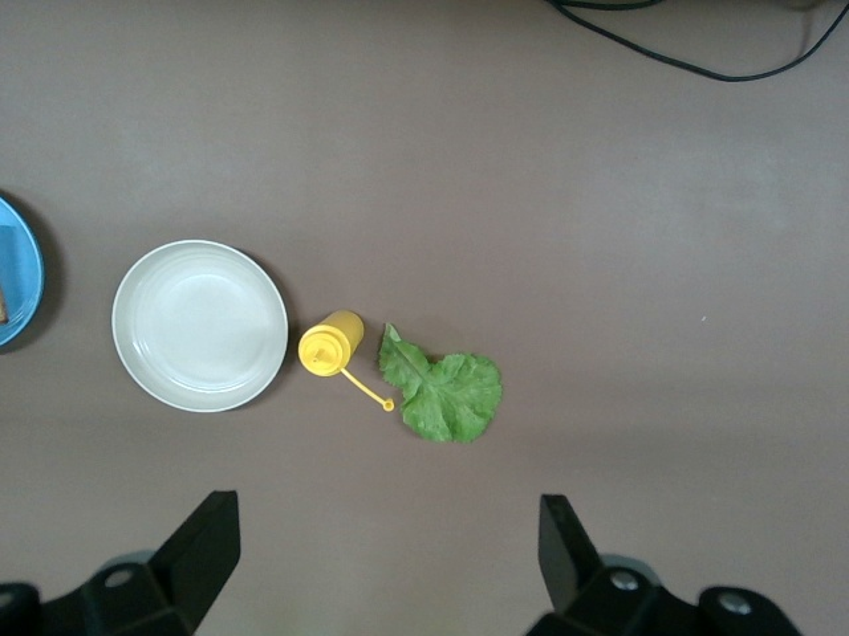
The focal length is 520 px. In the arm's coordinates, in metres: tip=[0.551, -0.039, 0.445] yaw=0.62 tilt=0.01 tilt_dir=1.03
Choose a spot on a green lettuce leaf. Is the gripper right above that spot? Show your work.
Green lettuce leaf: pixel (453, 396)
Going straight down, the gripper lands at: (410, 329)
Offset right in the picture ~ 0.048 m
Offset up in the picture ~ -0.079 m
Picture right, in the arm's axes = (cos(yaw), sin(yaw)) = (cos(0.62), sin(0.62)) = (0.814, 0.581)
Picture up, in the arm's axes = (-sin(yaw), cos(yaw)) = (-0.581, 0.814)
Move = offset right * picture right + offset up * picture up = 0.048 * (0.814, 0.581) + (-0.079) * (-0.581, 0.814) = (0.085, -0.036) m
Target = tip + move = (0.551, -0.039) + (0.085, -0.036) = (0.636, -0.075) m
Distance to move = sqrt(0.085**2 + (-0.036)**2) = 0.092 m
Lined up (within 0.02 m)? 0.092 >= 0.02, so no
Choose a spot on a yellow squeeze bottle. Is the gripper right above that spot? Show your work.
Yellow squeeze bottle: pixel (328, 345)
Going straight down, the gripper lands at: (410, 329)
Offset right in the picture ~ -0.071 m
Offset up in the picture ~ 0.007 m, ignoring height (the point only appears below the landing spot because of the viewpoint)
Picture right, in the arm's axes = (cos(yaw), sin(yaw)) = (cos(0.62), sin(0.62)) = (0.814, 0.581)
Picture up, in the arm's axes = (-sin(yaw), cos(yaw)) = (-0.581, 0.814)
Move = offset right * picture right + offset up * picture up = -0.071 * (0.814, 0.581) + 0.007 * (-0.581, 0.814) = (-0.062, -0.036) m
Target = tip + move = (0.551, -0.039) + (-0.062, -0.036) = (0.489, -0.075) m
Distance to move = sqrt((-0.062)**2 + (-0.036)**2) = 0.072 m
Lined up (within 0.02 m)? 0.072 >= 0.02, so no
